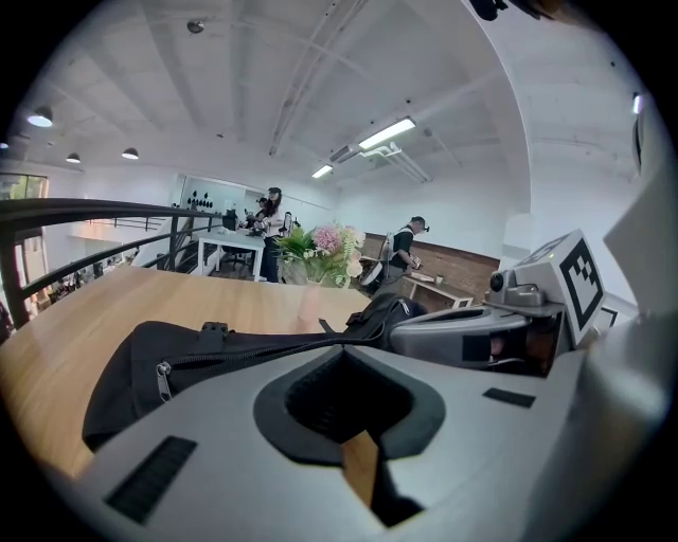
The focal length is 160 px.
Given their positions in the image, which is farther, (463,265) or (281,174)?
(281,174)

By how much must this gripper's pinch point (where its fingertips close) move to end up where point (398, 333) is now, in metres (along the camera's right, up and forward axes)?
(0.039, 0.001, 0.007)

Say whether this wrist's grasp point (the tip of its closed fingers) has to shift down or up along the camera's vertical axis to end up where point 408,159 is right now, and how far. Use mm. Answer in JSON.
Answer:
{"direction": "up", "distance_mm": 2022}

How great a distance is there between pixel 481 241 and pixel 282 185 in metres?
5.937

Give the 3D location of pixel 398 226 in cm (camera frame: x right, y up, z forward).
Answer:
(139.4, 99.7, 356.1)

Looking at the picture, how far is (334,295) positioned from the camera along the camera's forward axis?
75.9 centimetres

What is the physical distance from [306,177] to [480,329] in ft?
21.236

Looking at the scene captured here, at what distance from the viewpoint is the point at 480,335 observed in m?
0.081

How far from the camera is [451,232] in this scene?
2.511 metres

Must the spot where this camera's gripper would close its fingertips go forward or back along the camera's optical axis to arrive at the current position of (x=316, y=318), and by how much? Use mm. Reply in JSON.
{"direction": "forward", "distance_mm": 399}

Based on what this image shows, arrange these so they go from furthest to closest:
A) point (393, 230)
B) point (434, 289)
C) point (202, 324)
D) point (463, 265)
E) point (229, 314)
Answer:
point (393, 230) > point (463, 265) > point (434, 289) > point (229, 314) > point (202, 324)

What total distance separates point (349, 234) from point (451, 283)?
9.598ft

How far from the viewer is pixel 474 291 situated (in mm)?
2151

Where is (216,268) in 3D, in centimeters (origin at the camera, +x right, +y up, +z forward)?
(-217.8, -0.1, 243.0)

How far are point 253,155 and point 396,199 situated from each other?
495.2 cm

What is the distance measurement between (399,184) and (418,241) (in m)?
1.595

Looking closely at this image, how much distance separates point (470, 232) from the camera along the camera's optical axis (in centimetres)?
221.9

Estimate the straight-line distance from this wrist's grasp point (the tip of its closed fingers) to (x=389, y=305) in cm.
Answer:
17.6

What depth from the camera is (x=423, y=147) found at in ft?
8.154

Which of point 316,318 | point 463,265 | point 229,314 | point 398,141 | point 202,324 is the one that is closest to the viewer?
point 202,324

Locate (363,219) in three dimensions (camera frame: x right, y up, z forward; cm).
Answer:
(72.9, 145.8, 462.5)

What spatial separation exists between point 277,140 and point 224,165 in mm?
2241

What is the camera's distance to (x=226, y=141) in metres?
3.823

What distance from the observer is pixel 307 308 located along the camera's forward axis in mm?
472

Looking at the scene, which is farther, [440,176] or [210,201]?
[210,201]

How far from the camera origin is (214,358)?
0.098m

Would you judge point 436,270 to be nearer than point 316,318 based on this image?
No
